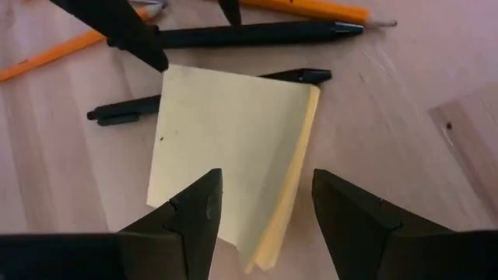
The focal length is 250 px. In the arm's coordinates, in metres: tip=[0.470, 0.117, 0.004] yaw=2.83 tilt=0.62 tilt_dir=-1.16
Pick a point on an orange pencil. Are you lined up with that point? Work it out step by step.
Orange pencil: at (90, 37)
Spot straight below the gripper: (275, 181)
Error right in the picture ≈ -0.123 m
Error up in the picture ≈ 0.089 m
Picture right, in the arm's axes = (cos(yaw), sin(yaw)) = (cos(2.83), sin(2.83)) = (-0.952, 0.307)
Picture up, in the arm's axes = (-sin(yaw), cos(yaw)) = (-0.307, -0.952)
Move = error right · picture right + error up · picture up = -0.123 · (-0.952, 0.307) + 0.089 · (-0.307, -0.952) = (0.090, -0.122) m
Goal = tip + move = (0.470, 0.117) + (0.090, -0.122) = (0.560, -0.005) m
Distance to move = √(0.090² + (-0.122)²) = 0.152 m
Lined up (within 0.02 m)? 0.152 ≥ 0.02, so no
